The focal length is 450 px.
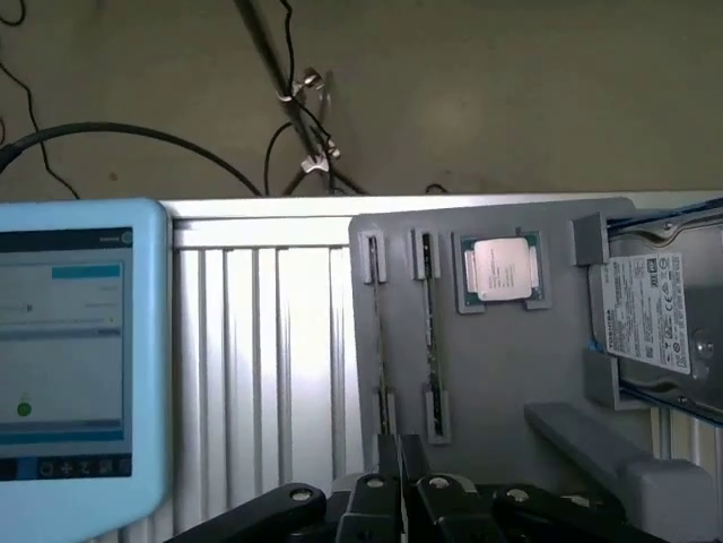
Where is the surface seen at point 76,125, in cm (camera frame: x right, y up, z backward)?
(-24.1, 12.9, -37.3)

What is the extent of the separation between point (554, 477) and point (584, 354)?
0.090 m

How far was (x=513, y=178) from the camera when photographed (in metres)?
1.195

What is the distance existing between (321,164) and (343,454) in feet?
1.875

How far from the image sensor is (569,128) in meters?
1.205

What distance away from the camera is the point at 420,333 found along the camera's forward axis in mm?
315

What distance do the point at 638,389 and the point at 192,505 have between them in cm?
31.3

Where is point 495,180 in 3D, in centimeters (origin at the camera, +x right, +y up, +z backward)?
(36.3, 25.9, -119.5)

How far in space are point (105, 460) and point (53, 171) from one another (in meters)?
1.210

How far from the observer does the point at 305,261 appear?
33.0 centimetres

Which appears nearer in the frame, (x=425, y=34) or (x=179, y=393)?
(x=179, y=393)

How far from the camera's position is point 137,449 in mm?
286

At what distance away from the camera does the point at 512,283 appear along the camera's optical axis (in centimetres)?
30.4

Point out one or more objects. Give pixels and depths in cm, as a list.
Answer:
- square silver processor chip (503,268): 30.4 cm
- ram (430,327): 30.6 cm
- silver hard drive (649,307): 24.5 cm
- tray (507,384): 31.4 cm

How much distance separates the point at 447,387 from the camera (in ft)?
1.029

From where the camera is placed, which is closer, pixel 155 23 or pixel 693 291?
pixel 693 291

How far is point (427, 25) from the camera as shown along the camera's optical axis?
122.5cm
